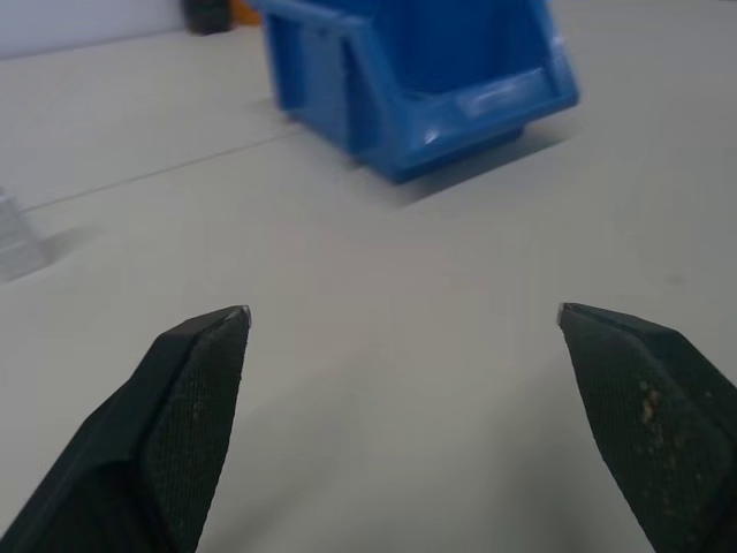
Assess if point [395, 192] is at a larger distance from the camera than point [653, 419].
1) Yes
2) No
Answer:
1
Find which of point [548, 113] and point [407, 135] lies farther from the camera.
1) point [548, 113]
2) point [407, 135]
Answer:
1
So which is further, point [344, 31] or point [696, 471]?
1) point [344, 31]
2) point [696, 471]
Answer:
1
